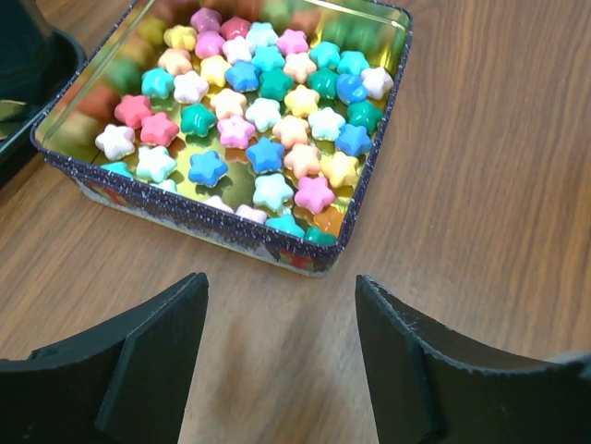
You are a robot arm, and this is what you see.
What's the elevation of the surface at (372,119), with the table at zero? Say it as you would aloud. Two centimetres
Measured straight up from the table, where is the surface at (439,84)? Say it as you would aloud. Zero centimetres
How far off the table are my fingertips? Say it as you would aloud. Six centimetres
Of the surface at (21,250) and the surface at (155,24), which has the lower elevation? The surface at (21,250)
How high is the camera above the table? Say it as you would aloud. Twenty-one centimetres
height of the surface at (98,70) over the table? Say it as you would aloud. Five centimetres
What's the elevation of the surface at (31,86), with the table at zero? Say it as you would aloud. Three centimetres
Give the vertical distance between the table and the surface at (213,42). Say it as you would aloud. Two centimetres
